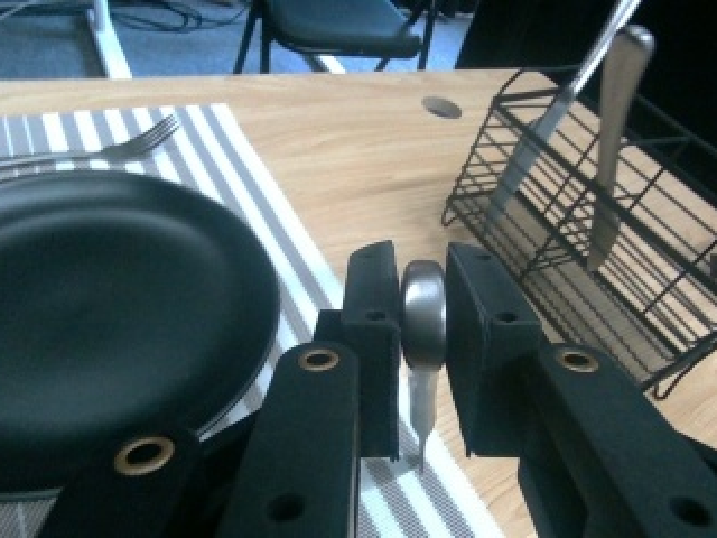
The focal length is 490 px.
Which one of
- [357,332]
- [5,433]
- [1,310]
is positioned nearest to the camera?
[357,332]

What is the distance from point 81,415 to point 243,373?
0.259 ft

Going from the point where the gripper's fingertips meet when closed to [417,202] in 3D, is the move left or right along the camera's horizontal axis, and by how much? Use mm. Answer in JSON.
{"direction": "right", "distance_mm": 40}

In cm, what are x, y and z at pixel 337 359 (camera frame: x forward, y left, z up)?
(7.2, 0.3, -1.3)

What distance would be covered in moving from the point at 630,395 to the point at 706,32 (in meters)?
1.541

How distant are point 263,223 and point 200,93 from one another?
0.617 ft

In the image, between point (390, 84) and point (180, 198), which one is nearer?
point (180, 198)

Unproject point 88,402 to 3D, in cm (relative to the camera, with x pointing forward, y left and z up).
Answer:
(24.8, 13.6, -6.7)

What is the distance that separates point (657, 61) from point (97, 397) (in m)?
1.564

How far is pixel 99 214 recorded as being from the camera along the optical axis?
0.322m

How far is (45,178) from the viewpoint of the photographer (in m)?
0.312

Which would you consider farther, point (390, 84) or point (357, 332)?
point (390, 84)

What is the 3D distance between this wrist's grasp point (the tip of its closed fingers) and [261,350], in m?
0.172

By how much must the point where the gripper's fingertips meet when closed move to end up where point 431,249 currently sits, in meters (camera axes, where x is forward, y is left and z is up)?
(0.284, -0.047, 0.023)

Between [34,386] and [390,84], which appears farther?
[390,84]

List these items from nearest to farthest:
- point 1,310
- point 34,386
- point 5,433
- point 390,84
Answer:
point 5,433 < point 34,386 < point 1,310 < point 390,84

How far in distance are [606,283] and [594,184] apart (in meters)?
0.137

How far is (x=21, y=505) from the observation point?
0.220 metres

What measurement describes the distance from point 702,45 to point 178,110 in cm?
135.9

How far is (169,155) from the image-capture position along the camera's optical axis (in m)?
0.403

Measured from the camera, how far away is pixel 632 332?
38.0 centimetres

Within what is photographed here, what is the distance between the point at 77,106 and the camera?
0.422 metres

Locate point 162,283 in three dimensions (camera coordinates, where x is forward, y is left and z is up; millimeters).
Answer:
(304, 121, -9)

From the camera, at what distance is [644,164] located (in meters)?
0.590

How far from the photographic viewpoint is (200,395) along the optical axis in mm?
253

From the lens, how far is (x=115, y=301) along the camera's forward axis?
29.0 cm

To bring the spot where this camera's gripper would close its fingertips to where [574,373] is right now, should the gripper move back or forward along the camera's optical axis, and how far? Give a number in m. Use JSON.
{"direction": "back", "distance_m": 0.045}
